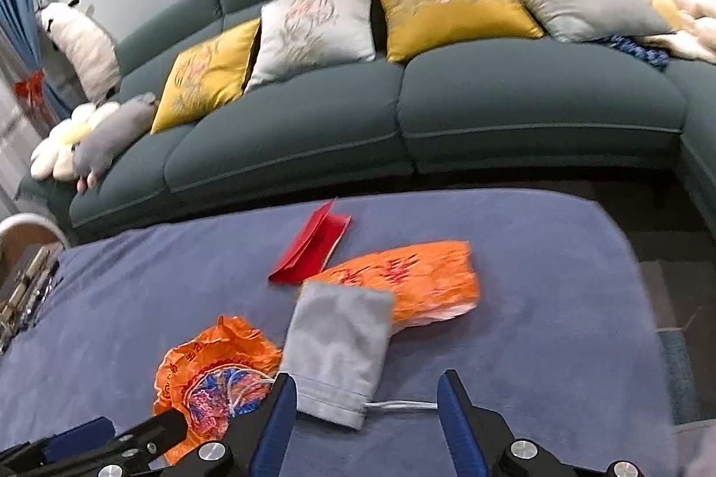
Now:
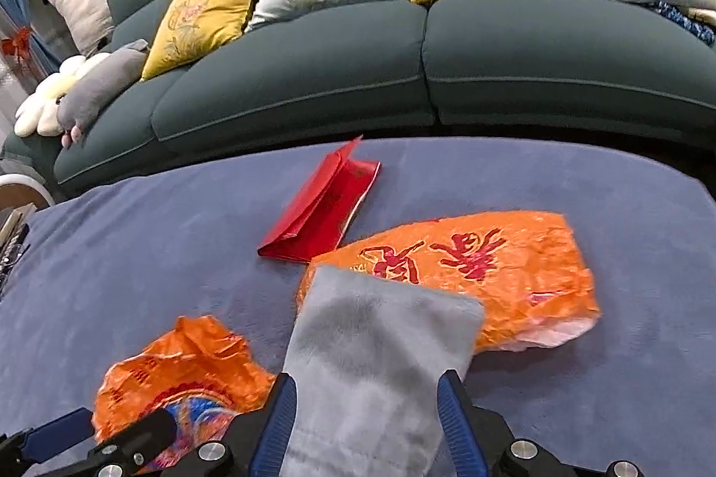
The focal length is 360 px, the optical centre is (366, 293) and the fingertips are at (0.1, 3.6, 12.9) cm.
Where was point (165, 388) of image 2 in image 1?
[207, 364]
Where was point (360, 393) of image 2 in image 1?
[331, 351]
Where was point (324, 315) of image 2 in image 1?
[310, 308]
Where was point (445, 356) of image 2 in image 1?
[375, 325]
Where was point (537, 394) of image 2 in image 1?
[442, 352]
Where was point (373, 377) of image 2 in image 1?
[337, 340]
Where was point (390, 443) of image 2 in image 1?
[348, 378]
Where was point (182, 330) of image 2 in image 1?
[222, 323]
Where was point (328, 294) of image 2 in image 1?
[313, 295]
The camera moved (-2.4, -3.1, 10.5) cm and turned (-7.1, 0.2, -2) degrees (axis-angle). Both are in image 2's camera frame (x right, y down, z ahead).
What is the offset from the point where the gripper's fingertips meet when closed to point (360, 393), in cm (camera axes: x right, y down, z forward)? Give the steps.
Match in image 1: (331, 351)
Lens distortion: small
Without the rotation = (331, 351) rotated by (7.1, -0.2, 2) degrees = (329, 305)
Shift in y = 305 − 393 = -88 px
Pixels from centre = 305 − 293 = 12 px
Depth = (focal length × move down − pixels from centre × move ahead) / shift = (360 × (-3.1) − 12 × 10.5) / (-88) = (-1116 − 126) / (-88) = -1242 / (-88) = 14.1 cm
Right of the camera ≈ -0.3 cm
Down from the camera ≈ 4.1 cm
From the fingertips = (right, down, depth) − fingertips = (-0.3, 4.1, 14.1) − (0.1, 3.6, 12.9) = (-0.4, 0.5, 1.2) cm
Between the fingers? maybe
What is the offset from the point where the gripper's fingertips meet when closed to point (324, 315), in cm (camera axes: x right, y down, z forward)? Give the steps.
Match in image 1: (310, 308)
Lens distortion: small
Without the rotation = (310, 308) rotated by (7.1, -0.2, 2) degrees = (309, 261)
Shift in y = 261 − 315 = -54 px
Pixels from centre = 261 − 293 = -32 px
Depth = (focal length × move down − pixels from centre × move ahead) / shift = (360 × (-3.1) − (-32) × 10.5) / (-54) = (-1116 − (-336)) / (-54) = -780 / (-54) = 14.4 cm
Right of the camera = (x − centre x) × depth / focal length = (324 − 366) × 14.4 / 360 = -1.7 cm
Down from the camera = (y − centre y) × depth / focal length = (315 − 293) × 14.4 / 360 = 0.9 cm
From the fingertips = (right, down, depth) − fingertips = (-1.7, 0.9, 14.4) − (0.1, 3.6, 12.9) = (-1.8, -2.7, 1.5) cm
Between the fingers? no
